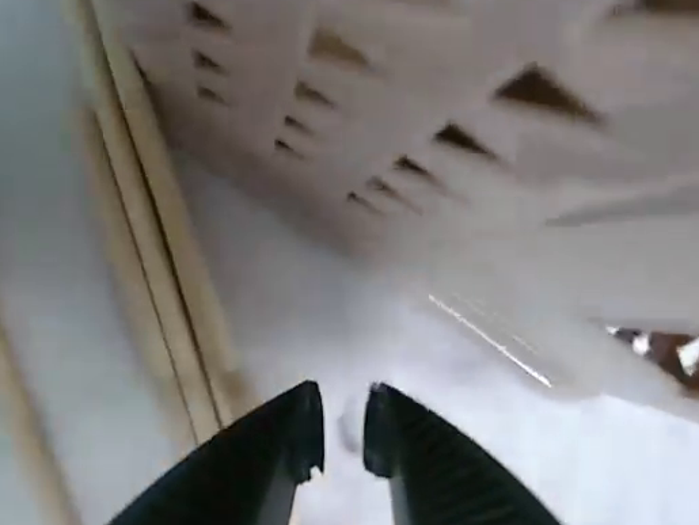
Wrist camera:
| camera depth of the surface at 156,508 | 9 cm |
| the surface at 296,403 vs the surface at 230,494 depth delta | 3 cm |
| 3D dist the surface at 156,508 to the surface at 296,403 | 4 cm |
| the surface at 202,457 observed depth | 10 cm |
| depth order the surface at 285,440 vs the surface at 511,509 - farther | The surface at 285,440 |
| range to the surface at 454,459 | 10 cm |
